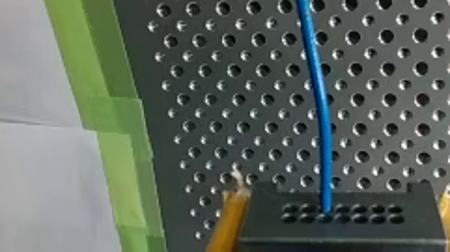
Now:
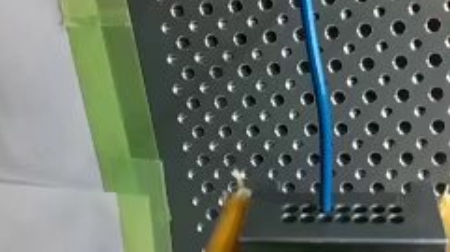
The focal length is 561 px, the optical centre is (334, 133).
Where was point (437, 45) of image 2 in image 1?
out of view
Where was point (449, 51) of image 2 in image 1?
out of view
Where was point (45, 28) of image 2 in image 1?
out of view
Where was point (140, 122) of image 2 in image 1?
[117, 60]
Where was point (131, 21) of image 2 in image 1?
out of view
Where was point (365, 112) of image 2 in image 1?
[347, 54]
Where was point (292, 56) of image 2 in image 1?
out of view
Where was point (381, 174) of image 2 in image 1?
[363, 115]
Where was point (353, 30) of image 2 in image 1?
out of view
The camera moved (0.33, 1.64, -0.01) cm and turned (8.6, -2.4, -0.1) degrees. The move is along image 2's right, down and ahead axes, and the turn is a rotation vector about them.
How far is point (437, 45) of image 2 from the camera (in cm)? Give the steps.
Match in image 1: out of view, so can't triangulate
Depth ≈ 32.4 cm
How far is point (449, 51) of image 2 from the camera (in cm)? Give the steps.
Match in image 1: out of view, so can't triangulate
Depth ≈ 32.3 cm
